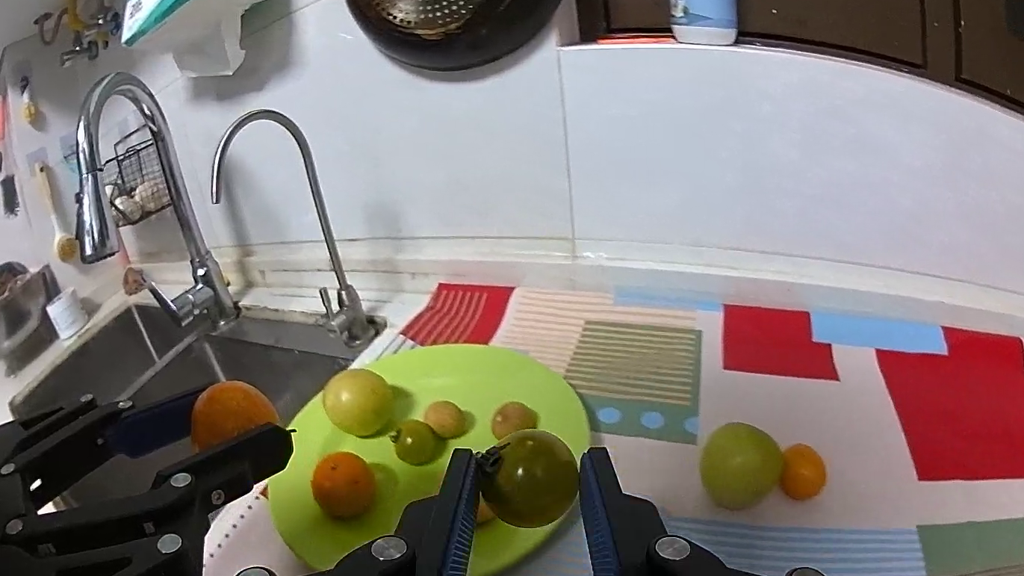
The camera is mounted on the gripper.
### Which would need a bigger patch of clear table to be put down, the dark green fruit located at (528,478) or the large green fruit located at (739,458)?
the large green fruit

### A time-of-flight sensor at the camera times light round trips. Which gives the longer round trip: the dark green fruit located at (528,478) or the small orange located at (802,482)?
the small orange

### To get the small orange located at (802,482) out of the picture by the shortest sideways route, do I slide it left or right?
right

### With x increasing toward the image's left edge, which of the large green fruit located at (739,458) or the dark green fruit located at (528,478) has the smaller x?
the large green fruit

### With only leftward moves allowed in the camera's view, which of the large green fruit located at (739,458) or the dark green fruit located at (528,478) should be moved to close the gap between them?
the large green fruit

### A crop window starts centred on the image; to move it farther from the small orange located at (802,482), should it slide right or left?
left

